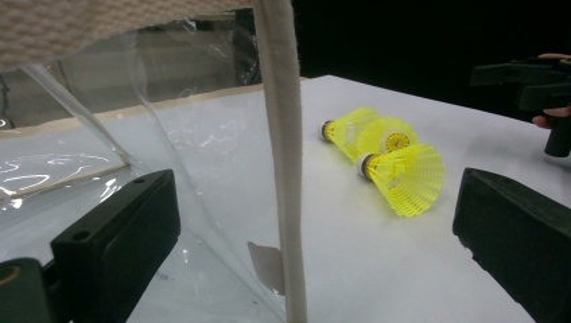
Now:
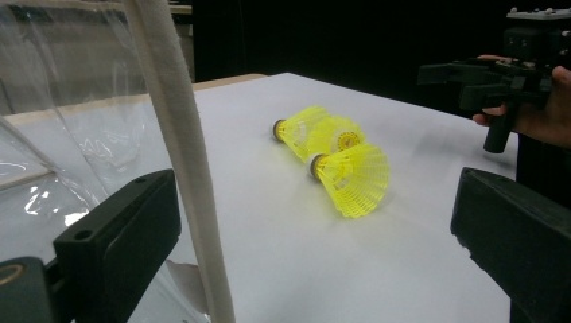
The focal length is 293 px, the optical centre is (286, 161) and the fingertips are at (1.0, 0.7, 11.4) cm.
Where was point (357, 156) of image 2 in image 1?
[410, 156]
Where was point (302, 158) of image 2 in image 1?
[352, 158]
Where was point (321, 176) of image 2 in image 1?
[372, 175]
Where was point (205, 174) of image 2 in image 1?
[298, 163]
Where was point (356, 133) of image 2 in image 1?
[406, 135]
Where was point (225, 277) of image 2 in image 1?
[302, 261]
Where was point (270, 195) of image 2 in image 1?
[322, 193]
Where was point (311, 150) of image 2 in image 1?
[361, 150]
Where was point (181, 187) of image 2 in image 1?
[276, 175]
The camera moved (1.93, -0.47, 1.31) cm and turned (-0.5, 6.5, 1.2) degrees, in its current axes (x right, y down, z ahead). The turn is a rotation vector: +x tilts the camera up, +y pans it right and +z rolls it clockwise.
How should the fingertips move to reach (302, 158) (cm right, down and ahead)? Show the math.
Match in image 1: (352, 158)
Lens distortion: small
With the camera's turn undone = (352, 158) rotated by (0.5, -6.5, -1.2) degrees = (318, 155)
Shift in x = 318 - 302 = 16 px
Pixels from centre = 318 - 286 = 32 px
Depth = (focal length * move right - pixels from centre * move ahead) / shift = (293 * 1.93 - 32 * 1.31) / 16 = (565.49 - 41.92) / 16 = 523.57 / 16 = 32.7 cm
Right of the camera = (x - centre x) * depth / focal length = (302 - 286) * 32.7 / 293 = 1.8 cm
Down from the camera = (y - centre y) * depth / focal length = (158 - 161) * 32.7 / 293 = -0.3 cm
Offset = (right, down, depth) - fingertips = (1.8, -0.3, 32.7) - (1.0, 0.7, 11.4) = (0.8, -1.0, 21.3) cm
Would the fingertips close on that exact spot? no
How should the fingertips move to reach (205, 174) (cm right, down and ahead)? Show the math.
Match in image 1: (298, 163)
Lens distortion: small
With the camera's turn undone = (298, 163) rotated by (0.5, -6.5, -1.2) degrees = (265, 161)
Shift in x = 265 - 205 = 60 px
Pixels from centre = 265 - 286 = -21 px
Depth = (focal length * move right - pixels from centre * move ahead) / shift = (293 * 1.93 - (-21) * 1.31) / 60 = (565.49 - (-27.51)) / 60 = 593 / 60 = 9.9 cm
Right of the camera = (x - centre x) * depth / focal length = (205 - 286) * 9.9 / 293 = -2.7 cm
Down from the camera = (y - centre y) * depth / focal length = (174 - 161) * 9.9 / 293 = 0.4 cm
Offset = (right, down, depth) - fingertips = (-2.7, 0.4, 9.9) - (1.0, 0.7, 11.4) = (-3.7, -0.3, -1.5) cm
Would the fingertips close on that exact spot? maybe
